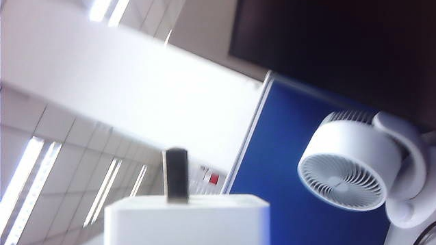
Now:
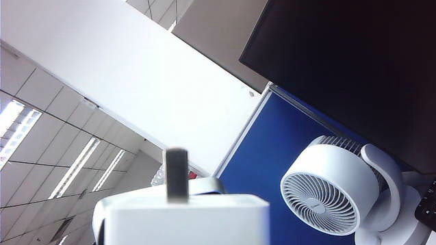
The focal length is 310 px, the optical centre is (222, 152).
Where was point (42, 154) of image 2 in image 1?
[70, 182]
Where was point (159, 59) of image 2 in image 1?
[161, 70]
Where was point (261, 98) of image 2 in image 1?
[263, 88]
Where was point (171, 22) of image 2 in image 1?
[167, 32]
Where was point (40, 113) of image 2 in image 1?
[60, 145]
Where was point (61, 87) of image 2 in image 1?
[74, 116]
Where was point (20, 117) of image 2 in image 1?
[42, 152]
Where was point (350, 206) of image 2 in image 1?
[374, 178]
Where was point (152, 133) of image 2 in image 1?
[168, 143]
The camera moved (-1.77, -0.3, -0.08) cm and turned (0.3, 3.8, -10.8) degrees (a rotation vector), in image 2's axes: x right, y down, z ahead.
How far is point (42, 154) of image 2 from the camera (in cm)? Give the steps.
Same point in image 1: (70, 182)
Lens distortion: small
Corrected for the turn = (70, 182) rotated by (-0.3, -3.8, 10.8) degrees = (40, 153)
Disparity in x = 40 − 42 = -2 px, too small to triangulate
Estimated depth ≈ 249.5 cm
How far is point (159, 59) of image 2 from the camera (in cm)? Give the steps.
Same point in image 1: (161, 70)
Lens distortion: small
Corrected for the turn = (161, 70) rotated by (-0.3, -3.8, 10.8) degrees = (156, 59)
Disparity in x = 156 − 159 = -3 px, too small to triangulate
Estimated depth ≈ 166.0 cm
